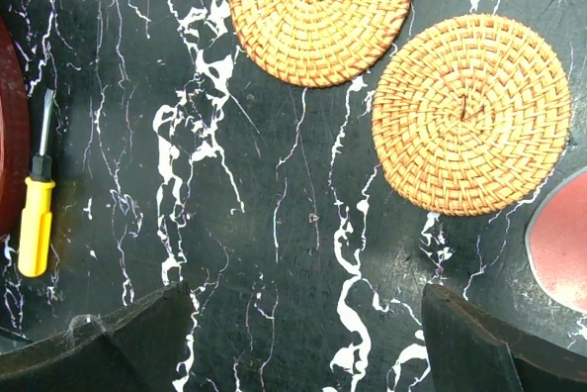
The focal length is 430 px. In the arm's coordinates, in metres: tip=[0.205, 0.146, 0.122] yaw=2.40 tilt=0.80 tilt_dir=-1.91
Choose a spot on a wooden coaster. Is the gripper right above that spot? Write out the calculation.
Wooden coaster: pixel (470, 116)
Spot straight below the gripper: (380, 246)
Offset right in the picture ≈ 0.048 m
Offset up in the picture ≈ 0.069 m
Picture right, in the arm's axes = (cos(yaw), sin(yaw)) = (cos(2.40), sin(2.40)) = (-0.737, 0.675)
Picture up, in the arm's axes = (-sin(yaw), cos(yaw)) = (-0.675, -0.737)
Move = offset right × picture right + offset up × picture up = 0.048 × (-0.737, 0.675) + 0.069 × (-0.675, -0.737) = (-0.082, -0.018) m
Target = tip + move = (0.205, 0.146) + (-0.082, -0.018) = (0.123, 0.128) m
Length of the move = √((-0.082)² + (-0.018)²) = 0.084 m
Lined up (within 0.02 m)? 0.084 ≥ 0.02, so no
